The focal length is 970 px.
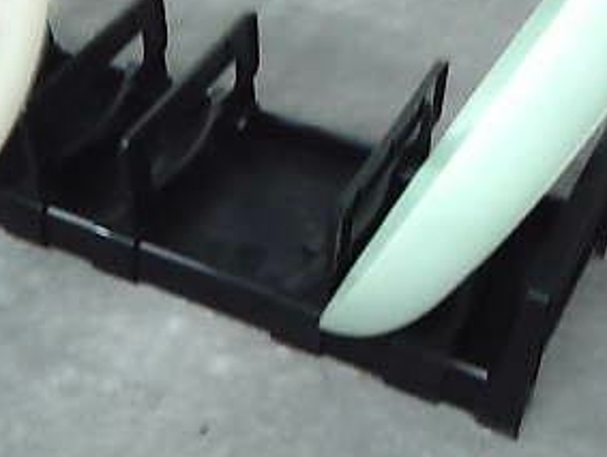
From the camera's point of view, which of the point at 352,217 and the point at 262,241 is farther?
the point at 262,241

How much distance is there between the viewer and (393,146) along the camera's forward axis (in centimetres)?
37.9

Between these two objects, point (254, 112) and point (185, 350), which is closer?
point (185, 350)

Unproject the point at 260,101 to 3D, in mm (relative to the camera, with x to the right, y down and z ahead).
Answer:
(-23, -67, 519)

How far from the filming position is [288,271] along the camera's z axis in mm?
425

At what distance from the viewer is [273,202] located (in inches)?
17.99

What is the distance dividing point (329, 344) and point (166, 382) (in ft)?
0.224

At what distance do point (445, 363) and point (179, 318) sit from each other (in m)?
0.117

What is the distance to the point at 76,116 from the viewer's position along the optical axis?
0.463 m

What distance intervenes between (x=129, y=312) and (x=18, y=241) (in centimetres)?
7.3

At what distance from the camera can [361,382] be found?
0.388 metres

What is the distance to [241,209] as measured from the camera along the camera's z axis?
45.3 cm

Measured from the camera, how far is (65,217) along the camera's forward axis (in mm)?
429

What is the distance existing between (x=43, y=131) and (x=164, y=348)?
4.19 inches

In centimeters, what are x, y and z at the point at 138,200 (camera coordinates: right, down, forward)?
(-6.9, -1.2, 40.2)

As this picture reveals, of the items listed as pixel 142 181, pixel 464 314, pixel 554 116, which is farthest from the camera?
pixel 142 181

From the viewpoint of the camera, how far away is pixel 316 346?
1.290ft

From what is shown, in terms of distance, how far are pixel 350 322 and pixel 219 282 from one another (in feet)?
0.330

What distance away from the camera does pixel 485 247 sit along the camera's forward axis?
0.287m

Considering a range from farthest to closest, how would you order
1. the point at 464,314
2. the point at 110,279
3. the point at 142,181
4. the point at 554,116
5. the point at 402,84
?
1. the point at 402,84
2. the point at 110,279
3. the point at 142,181
4. the point at 464,314
5. the point at 554,116

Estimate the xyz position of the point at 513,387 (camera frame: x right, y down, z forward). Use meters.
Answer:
(0.075, 0.057, 0.351)

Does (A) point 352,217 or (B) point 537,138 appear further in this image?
(A) point 352,217

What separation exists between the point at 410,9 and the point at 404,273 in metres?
0.317
